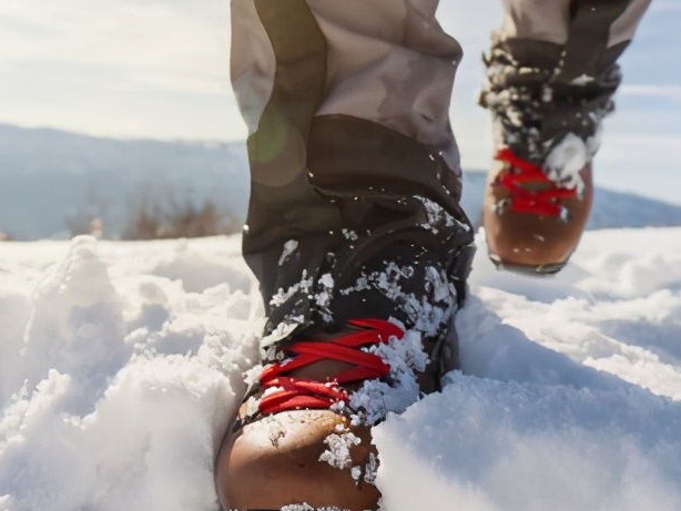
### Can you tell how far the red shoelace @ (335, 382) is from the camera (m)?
Close to 0.599m.

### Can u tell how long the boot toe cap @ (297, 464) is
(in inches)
Looks like 3.7in.

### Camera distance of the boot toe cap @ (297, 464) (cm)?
51.7cm or so.

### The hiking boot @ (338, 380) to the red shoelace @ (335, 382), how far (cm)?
0.3cm

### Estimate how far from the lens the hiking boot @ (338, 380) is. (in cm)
Approximately 60.1cm.

